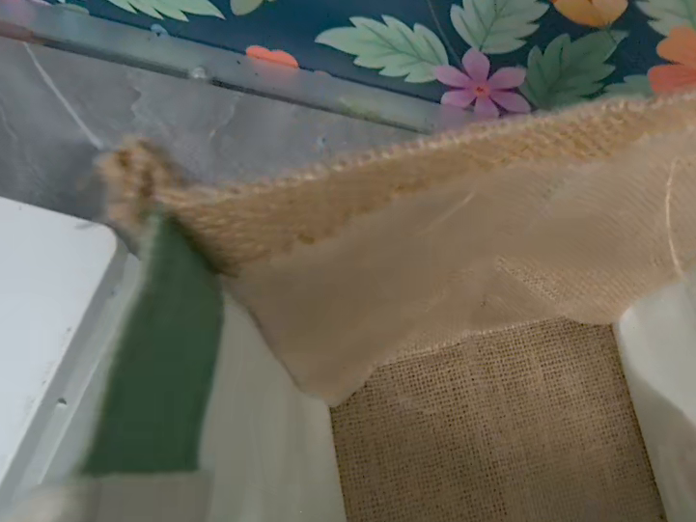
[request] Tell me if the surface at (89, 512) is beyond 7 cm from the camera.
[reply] yes
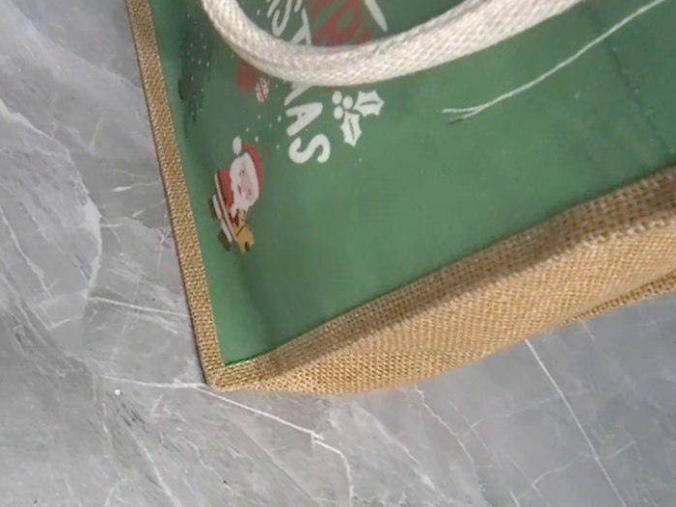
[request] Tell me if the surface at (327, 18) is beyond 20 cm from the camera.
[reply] yes
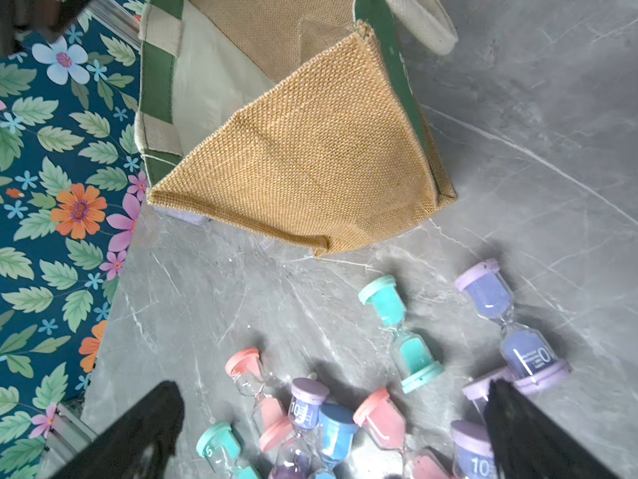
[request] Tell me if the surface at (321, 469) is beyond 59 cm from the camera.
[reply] no
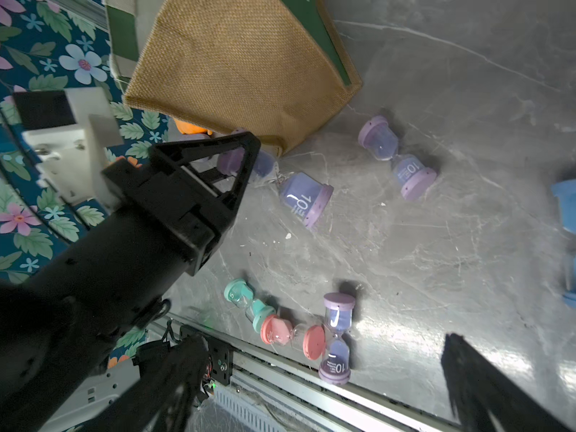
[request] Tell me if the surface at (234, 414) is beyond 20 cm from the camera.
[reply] yes
